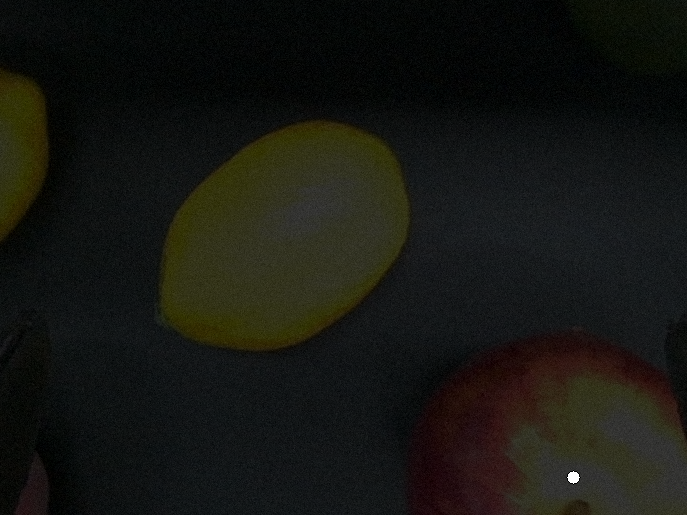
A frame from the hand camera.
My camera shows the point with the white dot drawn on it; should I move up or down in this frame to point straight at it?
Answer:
down
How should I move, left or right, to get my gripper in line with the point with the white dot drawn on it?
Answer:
right
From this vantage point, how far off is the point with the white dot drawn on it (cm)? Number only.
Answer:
17.0
